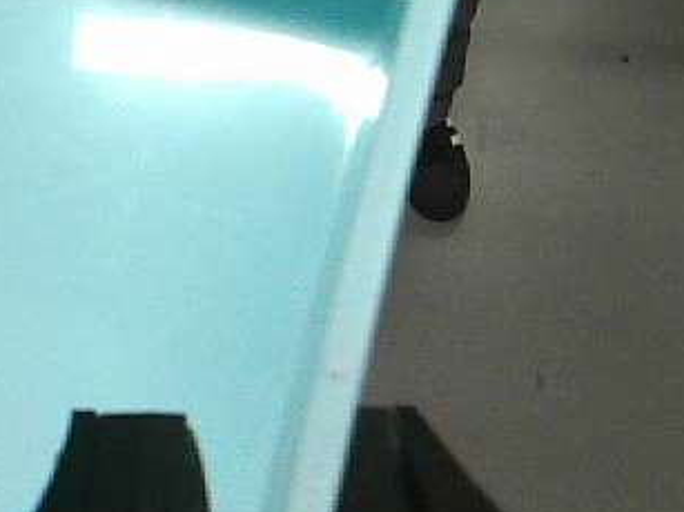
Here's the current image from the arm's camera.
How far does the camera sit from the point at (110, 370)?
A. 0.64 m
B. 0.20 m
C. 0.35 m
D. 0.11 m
B.
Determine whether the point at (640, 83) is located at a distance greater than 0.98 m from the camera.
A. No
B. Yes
B.
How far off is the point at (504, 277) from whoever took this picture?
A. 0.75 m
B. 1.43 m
B.
